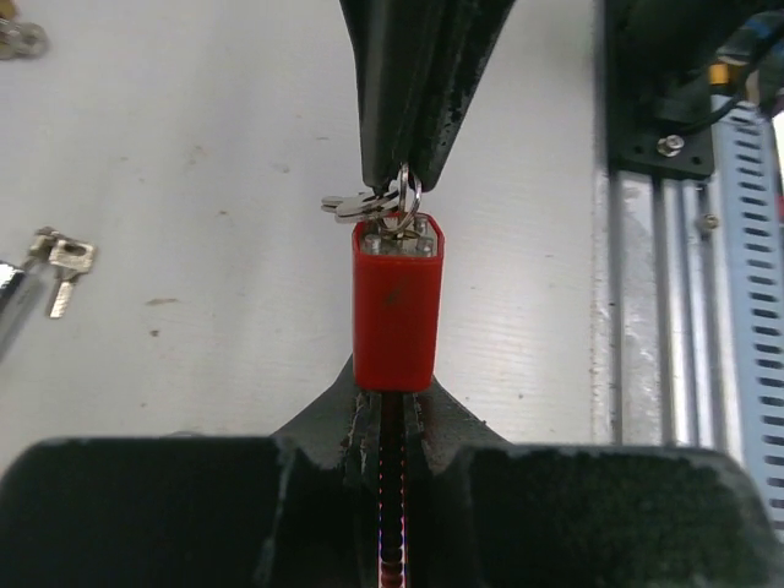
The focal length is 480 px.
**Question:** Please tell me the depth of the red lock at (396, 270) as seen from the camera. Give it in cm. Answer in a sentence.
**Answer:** The camera sees the red lock at (396, 270) at a depth of 9.1 centimetres.

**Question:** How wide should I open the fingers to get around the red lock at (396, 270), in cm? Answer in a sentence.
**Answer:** A grasp on the red lock at (396, 270) requires a jaw opening of about 1.7 centimetres.

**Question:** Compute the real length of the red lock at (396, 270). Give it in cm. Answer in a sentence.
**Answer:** Based on the photo, the length of the red lock at (396, 270) is estimated at 3.1 centimetres.

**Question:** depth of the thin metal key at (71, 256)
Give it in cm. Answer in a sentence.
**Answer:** The distance from the camera to the thin metal key at (71, 256) is 24.0 centimetres.

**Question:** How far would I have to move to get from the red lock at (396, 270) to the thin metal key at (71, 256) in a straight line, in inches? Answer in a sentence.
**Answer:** The red lock at (396, 270) and the thin metal key at (71, 256) sit about 8.7 inches from each other.

